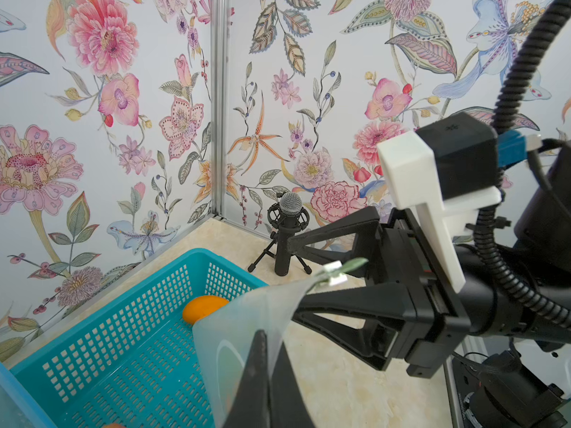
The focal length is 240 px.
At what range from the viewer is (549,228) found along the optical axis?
0.16 m

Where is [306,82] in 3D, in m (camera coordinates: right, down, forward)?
(0.052, -0.323, 0.628)

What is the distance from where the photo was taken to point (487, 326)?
6.40 inches

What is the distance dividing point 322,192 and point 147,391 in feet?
1.92

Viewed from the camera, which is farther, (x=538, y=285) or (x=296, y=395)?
(x=538, y=285)

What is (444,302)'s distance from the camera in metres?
0.15

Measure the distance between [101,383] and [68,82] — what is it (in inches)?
18.45

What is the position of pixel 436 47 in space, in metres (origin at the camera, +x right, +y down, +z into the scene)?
(0.309, -0.323, 0.512)

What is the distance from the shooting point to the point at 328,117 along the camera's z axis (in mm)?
641

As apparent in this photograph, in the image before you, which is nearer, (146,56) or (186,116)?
(146,56)

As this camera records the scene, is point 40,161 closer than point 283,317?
No

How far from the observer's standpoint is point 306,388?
0.44 m

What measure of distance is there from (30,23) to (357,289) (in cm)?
52.7

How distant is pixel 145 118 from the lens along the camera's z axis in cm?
52.3

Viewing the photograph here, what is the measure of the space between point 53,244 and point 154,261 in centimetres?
22.4

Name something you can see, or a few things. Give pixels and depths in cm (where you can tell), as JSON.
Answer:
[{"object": "blue basket", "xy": [96, 333], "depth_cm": 36.4}, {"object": "orange mango", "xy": [204, 307], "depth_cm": 46.8}, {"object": "white slider", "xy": [333, 273]}]

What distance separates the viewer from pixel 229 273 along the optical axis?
0.50 metres

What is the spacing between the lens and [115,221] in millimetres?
520
